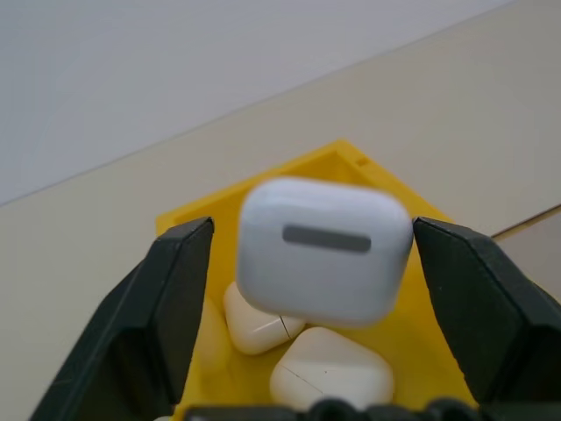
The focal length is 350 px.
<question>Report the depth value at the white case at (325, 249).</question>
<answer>Around 9.2 centimetres</answer>
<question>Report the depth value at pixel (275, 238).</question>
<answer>Around 9.3 centimetres</answer>
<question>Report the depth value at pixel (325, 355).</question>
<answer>Around 15.8 centimetres</answer>
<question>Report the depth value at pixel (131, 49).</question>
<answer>Around 41.9 centimetres</answer>
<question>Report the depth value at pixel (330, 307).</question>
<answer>Around 9.9 centimetres</answer>
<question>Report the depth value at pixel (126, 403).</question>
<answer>Around 6.2 centimetres</answer>
